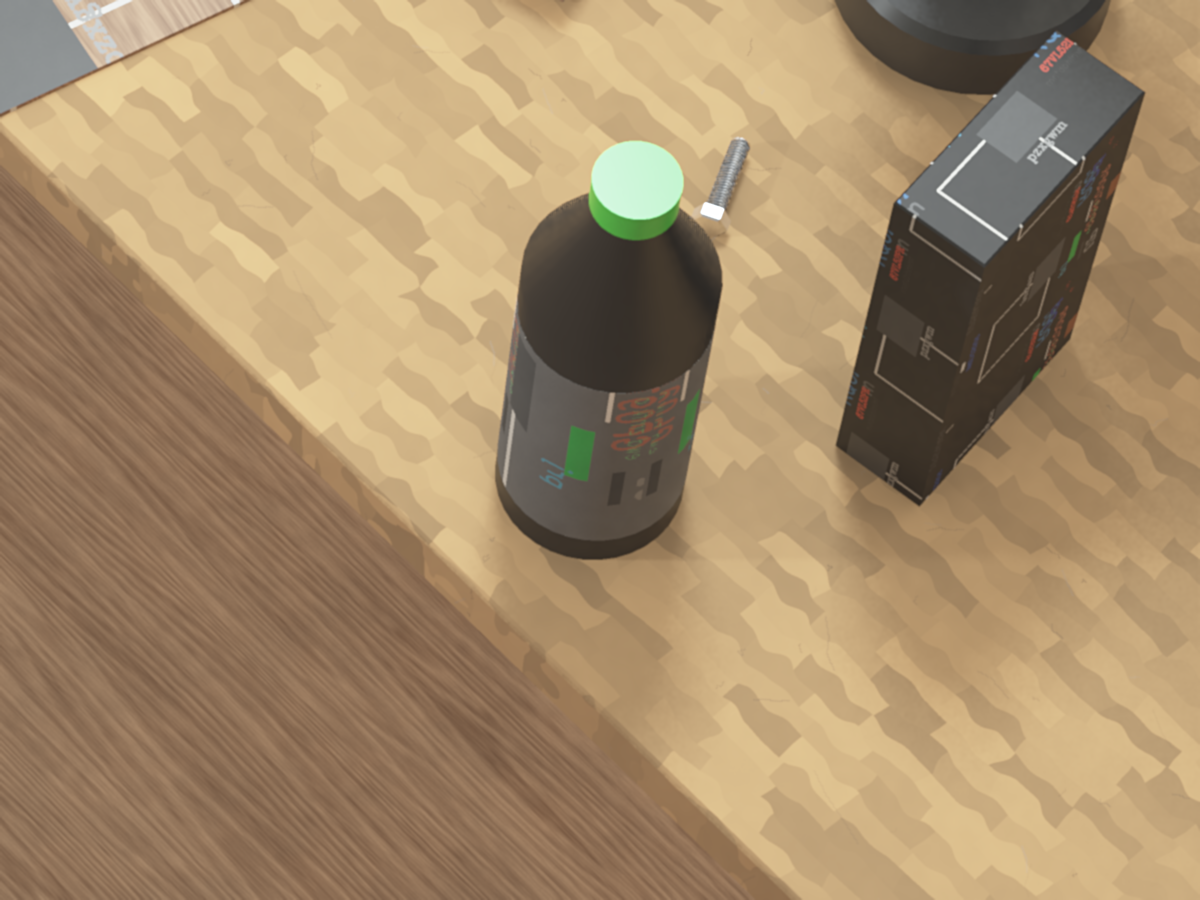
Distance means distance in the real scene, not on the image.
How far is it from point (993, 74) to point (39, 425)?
2.901 feet

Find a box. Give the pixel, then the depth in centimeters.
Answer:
[987,266], 183.3 centimeters

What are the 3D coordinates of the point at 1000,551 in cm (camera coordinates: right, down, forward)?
(14.4, 3.6, 197.0)

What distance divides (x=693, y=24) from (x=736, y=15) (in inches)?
0.67

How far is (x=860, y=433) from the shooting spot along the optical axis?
1.966 m

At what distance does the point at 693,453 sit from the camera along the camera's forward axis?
1.980 m

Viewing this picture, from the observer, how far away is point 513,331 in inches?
74.02

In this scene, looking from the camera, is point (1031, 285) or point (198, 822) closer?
point (1031, 285)

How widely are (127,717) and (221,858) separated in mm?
90

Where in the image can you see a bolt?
(722,190)

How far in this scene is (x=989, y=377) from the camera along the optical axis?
6.366ft

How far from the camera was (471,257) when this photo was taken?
2.012 metres

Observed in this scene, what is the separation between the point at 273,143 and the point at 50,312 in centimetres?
82.9

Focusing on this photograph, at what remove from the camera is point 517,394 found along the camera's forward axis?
1.892m

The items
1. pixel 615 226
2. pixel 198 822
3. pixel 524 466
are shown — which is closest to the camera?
pixel 615 226

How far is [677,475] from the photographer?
6.333 feet

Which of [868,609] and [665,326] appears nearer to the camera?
[665,326]

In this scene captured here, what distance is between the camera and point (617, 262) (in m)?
1.813

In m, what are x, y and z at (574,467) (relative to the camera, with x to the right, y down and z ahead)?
(-0.009, 0.006, 1.899)
